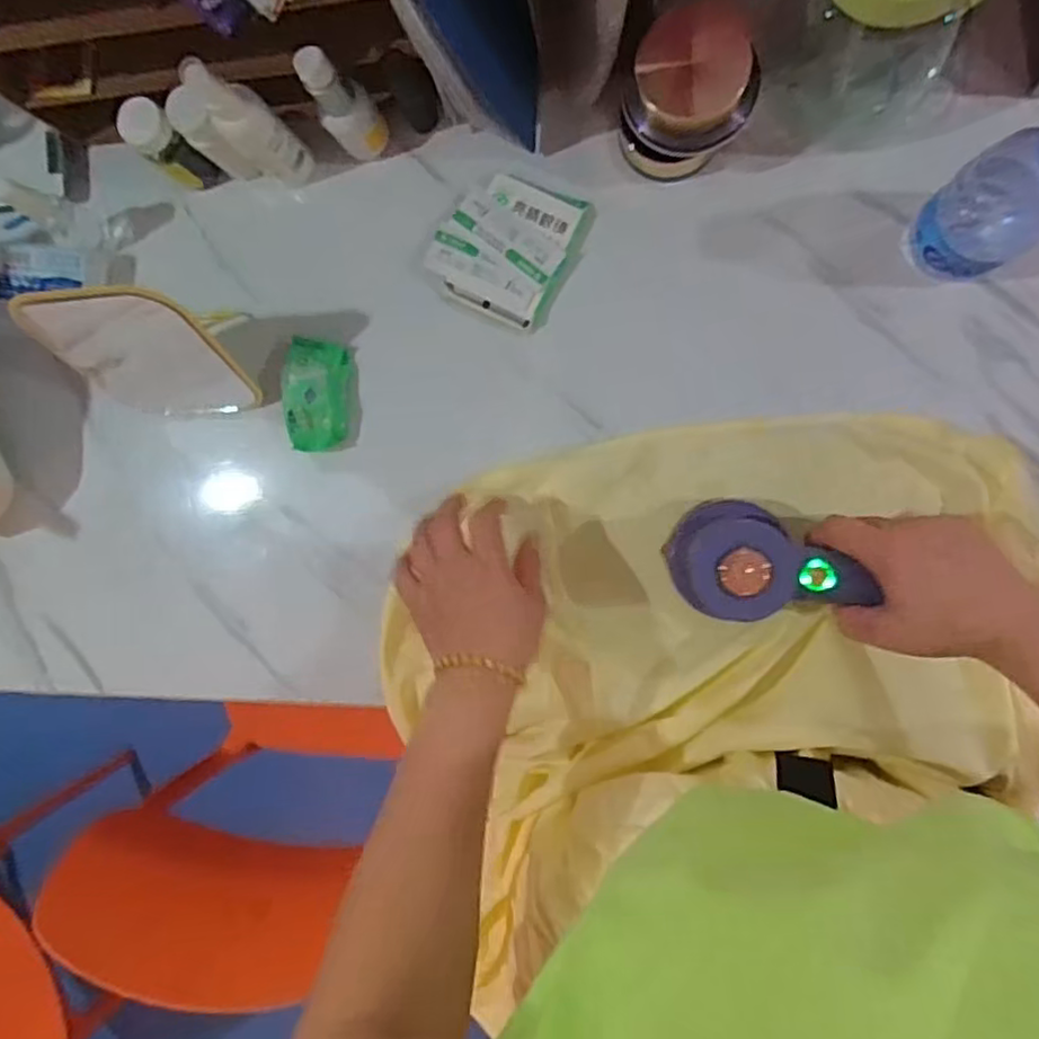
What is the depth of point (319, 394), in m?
0.571
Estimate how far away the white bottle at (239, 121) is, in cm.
52.7
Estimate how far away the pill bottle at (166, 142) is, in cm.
56.2
